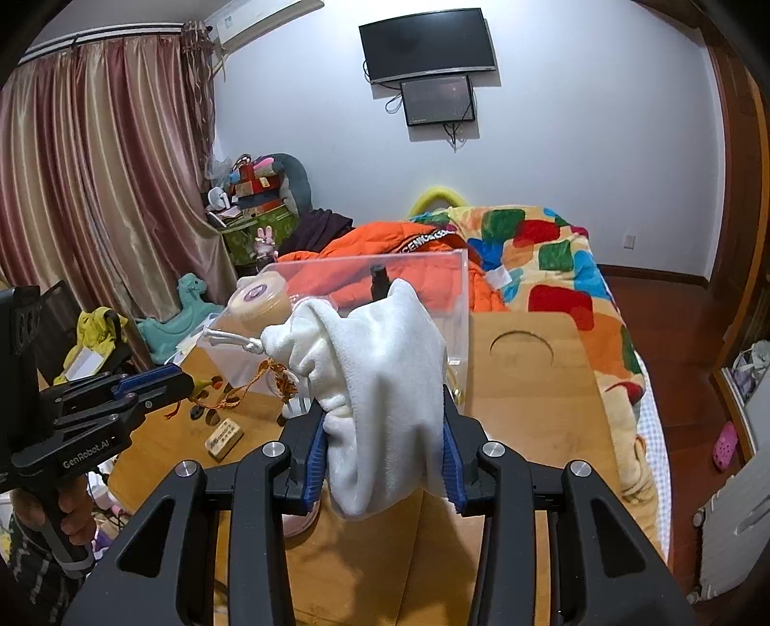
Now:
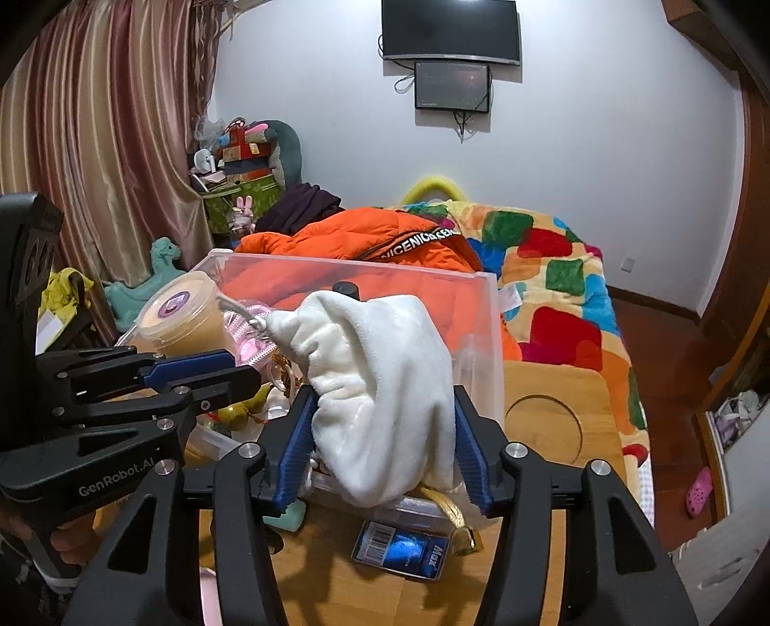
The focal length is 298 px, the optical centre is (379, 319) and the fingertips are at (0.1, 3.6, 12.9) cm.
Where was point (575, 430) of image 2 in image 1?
[548, 353]
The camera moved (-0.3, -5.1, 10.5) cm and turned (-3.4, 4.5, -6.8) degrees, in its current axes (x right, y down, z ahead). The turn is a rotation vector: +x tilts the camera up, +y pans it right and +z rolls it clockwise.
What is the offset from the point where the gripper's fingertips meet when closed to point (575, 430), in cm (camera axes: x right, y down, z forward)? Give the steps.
Match in image 1: (548, 353)
Lens distortion: too large to triangulate
Depth ≈ 18.3 cm
Right of the camera ≈ 15.3 cm
Down from the camera ≈ 8.6 cm
Offset = (right, down, depth) - fingertips = (15.3, 8.6, 18.3) - (0.1, 3.6, 12.9) = (15.2, 5.0, 5.4) cm
Would the fingertips close on that exact spot? no
